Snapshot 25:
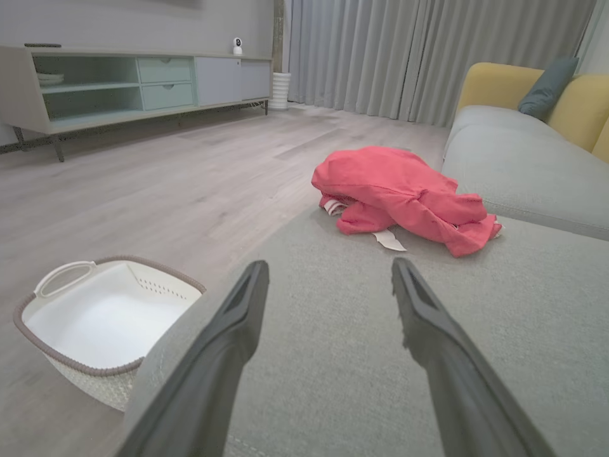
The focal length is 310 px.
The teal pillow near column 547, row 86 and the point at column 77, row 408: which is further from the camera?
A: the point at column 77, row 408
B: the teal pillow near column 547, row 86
B
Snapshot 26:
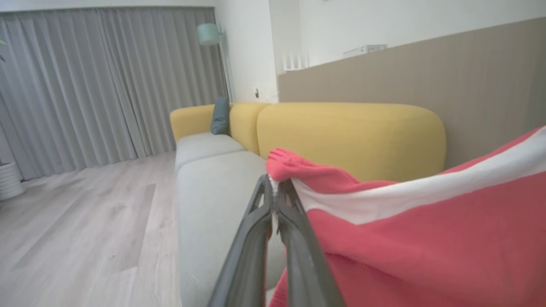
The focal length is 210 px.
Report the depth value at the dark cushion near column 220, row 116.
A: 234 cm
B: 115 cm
A
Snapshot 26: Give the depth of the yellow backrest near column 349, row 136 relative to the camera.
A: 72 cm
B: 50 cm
A
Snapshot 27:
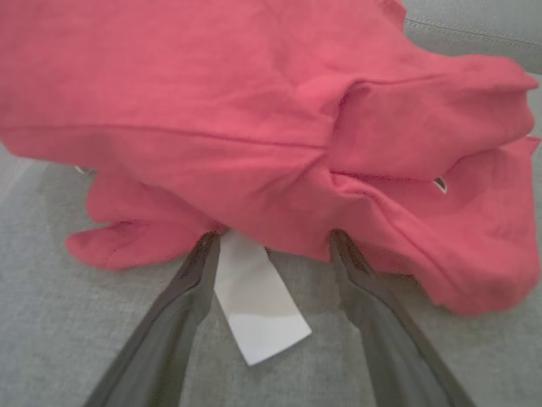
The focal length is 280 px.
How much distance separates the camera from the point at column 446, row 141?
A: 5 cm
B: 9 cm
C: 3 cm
B
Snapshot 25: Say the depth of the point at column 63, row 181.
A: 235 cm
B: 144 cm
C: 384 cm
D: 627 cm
B
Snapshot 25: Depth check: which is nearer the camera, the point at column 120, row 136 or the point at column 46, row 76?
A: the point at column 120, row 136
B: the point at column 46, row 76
B
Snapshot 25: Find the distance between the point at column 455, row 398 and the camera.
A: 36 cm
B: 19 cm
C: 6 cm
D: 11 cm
C
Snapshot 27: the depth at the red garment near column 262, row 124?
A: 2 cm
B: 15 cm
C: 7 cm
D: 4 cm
C
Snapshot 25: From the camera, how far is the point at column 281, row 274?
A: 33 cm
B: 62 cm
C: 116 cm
A
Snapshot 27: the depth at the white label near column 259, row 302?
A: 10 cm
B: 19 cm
A
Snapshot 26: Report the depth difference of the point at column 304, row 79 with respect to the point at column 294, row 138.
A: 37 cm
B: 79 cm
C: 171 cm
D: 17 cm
A
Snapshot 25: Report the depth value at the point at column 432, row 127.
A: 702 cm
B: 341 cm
B
